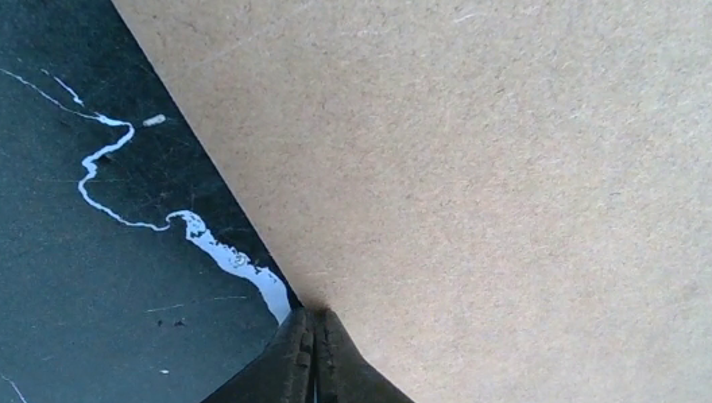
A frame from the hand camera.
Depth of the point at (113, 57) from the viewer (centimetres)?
8.9
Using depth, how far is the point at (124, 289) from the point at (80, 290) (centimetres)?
0.9
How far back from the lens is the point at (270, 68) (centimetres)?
9.8
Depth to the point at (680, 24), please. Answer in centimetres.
11.7
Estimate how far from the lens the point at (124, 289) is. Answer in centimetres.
12.0
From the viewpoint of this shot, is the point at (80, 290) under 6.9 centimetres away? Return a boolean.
False
